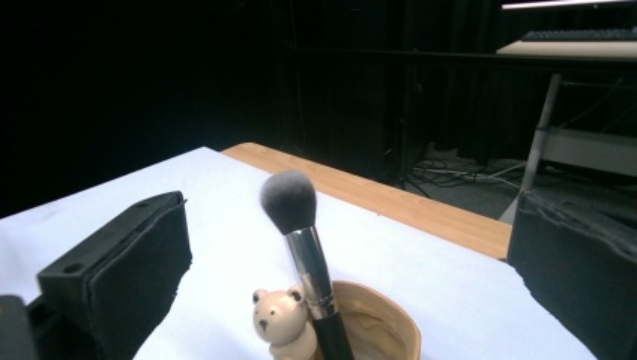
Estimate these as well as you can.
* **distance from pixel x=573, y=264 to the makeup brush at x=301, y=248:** 12.9 centimeters
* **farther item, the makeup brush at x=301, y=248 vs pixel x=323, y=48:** pixel x=323, y=48
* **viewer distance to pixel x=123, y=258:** 6.3 centimeters
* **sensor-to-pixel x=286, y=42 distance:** 137.5 centimeters
